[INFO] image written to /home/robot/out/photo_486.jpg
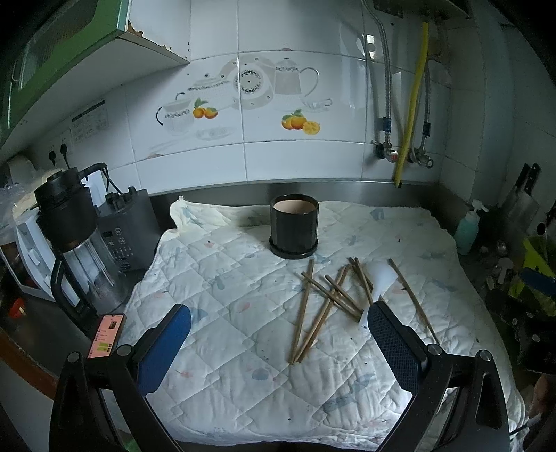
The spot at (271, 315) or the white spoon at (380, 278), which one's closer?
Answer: the spot at (271, 315)
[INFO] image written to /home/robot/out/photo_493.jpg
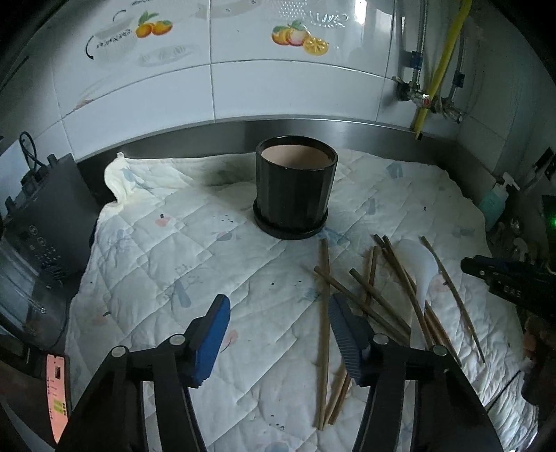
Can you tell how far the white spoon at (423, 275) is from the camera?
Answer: around 0.248 m
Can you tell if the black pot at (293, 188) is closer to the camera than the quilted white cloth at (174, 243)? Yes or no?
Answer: yes
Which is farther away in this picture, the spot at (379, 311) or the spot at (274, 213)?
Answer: the spot at (274, 213)
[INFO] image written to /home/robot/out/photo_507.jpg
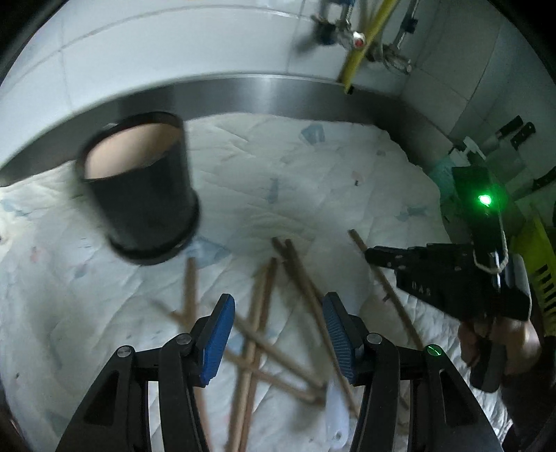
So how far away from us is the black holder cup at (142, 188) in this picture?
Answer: around 0.121 m
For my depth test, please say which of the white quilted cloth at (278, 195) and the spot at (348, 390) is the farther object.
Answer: the white quilted cloth at (278, 195)
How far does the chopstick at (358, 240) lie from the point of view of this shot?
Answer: around 0.246 m
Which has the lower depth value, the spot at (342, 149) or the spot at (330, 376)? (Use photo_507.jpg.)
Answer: the spot at (330, 376)
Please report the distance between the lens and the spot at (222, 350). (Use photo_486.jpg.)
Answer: around 0.291 m
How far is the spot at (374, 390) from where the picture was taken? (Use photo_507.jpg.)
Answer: around 0.050 m
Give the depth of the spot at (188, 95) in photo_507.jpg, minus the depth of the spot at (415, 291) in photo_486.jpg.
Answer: -0.146 m
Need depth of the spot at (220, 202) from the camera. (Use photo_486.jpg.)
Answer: around 0.567 m
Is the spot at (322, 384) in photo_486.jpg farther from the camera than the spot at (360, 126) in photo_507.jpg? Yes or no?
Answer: no
